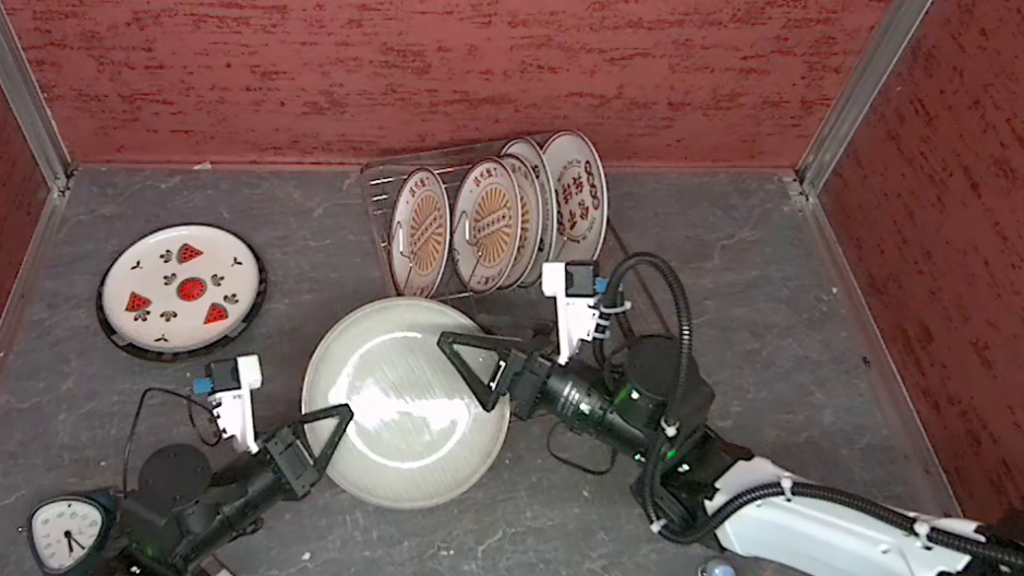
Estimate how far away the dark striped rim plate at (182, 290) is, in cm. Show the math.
Opposite edges: (94, 290), (269, 290)
True size ≈ 23.7 cm
Size in the image = 269 − 94 = 175 px
Focal length ≈ 790 px
Depth = focal length × true size / size in the image = 790 × 23.7 / 175 = 107.0 cm
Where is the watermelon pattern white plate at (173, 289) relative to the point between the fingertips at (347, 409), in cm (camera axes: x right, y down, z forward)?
-25.7, -10.4, 29.1
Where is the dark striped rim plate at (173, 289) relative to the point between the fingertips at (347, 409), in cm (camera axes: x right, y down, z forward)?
-25.7, -10.4, 29.1
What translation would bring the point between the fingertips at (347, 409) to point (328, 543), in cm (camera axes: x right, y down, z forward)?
-2.6, 16.5, 8.1
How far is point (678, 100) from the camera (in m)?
1.186
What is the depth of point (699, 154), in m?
1.271
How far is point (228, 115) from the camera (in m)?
1.204
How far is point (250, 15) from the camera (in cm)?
106.9
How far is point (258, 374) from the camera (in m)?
0.748
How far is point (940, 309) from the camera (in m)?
0.993
